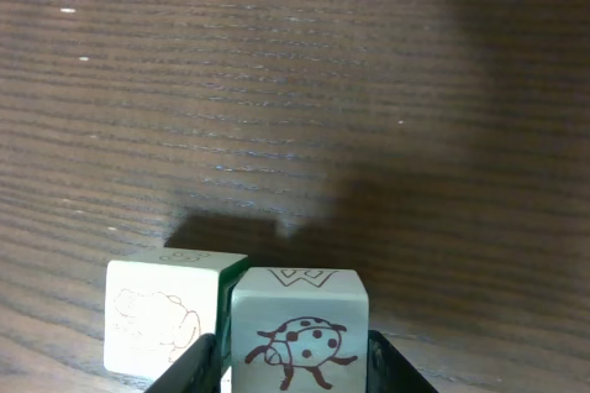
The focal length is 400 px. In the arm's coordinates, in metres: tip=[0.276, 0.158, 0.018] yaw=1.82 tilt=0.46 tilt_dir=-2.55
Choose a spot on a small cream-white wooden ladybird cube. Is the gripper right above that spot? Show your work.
Small cream-white wooden ladybird cube: at (298, 336)
Where the gripper would land: (282, 367)
Error right in the picture ≈ 0.004 m
Error up in the picture ≈ 0.009 m
Picture right, in the arm's axes = (cos(yaw), sin(yaw)) = (cos(1.82), sin(1.82)) = (-0.247, 0.969)
Picture up, in the arm's axes = (-sin(yaw), cos(yaw)) = (-0.969, -0.247)
Move = error right * picture right + error up * picture up = 0.004 * (-0.247, 0.969) + 0.009 * (-0.969, -0.247) = (-0.010, 0.002) m
Target = tip + move = (0.276, 0.158) + (-0.010, 0.002) = (0.266, 0.160) m
Distance to move = sqrt((-0.010)^2 + 0.002^2) = 0.010 m
Lined up (within 0.02 m)? 0.010 < 0.02, so yes
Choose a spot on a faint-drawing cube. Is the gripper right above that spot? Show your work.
Faint-drawing cube: at (161, 314)
Where the gripper would land: (282, 367)
Error right in the picture ≈ -0.030 m
Error up in the picture ≈ 0.012 m
Picture right, in the arm's axes = (cos(yaw), sin(yaw)) = (cos(1.82), sin(1.82)) = (-0.247, 0.969)
Picture up, in the arm's axes = (-sin(yaw), cos(yaw)) = (-0.969, -0.247)
Move = error right * picture right + error up * picture up = -0.030 * (-0.247, 0.969) + 0.012 * (-0.969, -0.247) = (-0.004, -0.032) m
Target = tip + move = (0.276, 0.158) + (-0.004, -0.032) = (0.272, 0.126) m
Distance to move = sqrt((-0.004)^2 + (-0.032)^2) = 0.032 m
Lined up (within 0.02 m)? 0.032 >= 0.02, so no
